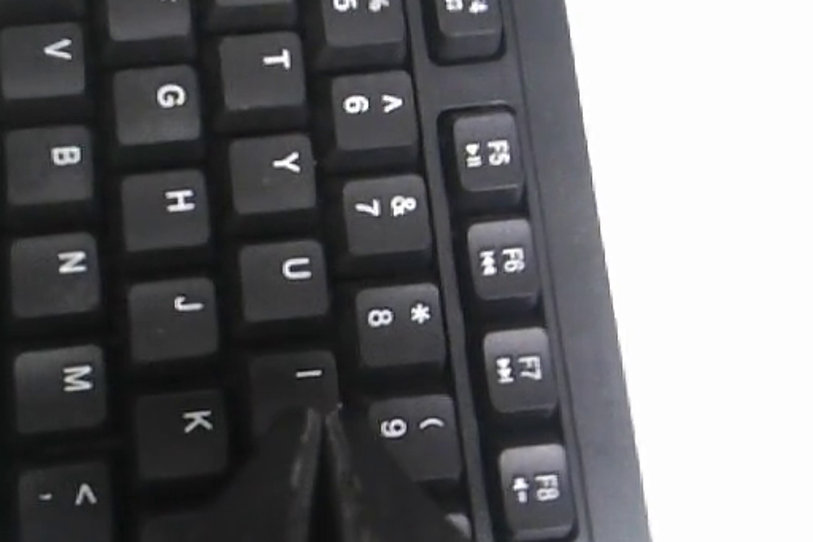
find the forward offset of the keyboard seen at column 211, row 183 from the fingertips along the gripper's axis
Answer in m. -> 0.034 metres forward.
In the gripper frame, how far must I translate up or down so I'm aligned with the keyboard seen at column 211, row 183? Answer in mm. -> Go 43 millimetres up.
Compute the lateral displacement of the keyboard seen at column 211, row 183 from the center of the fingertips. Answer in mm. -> About 19 millimetres left.
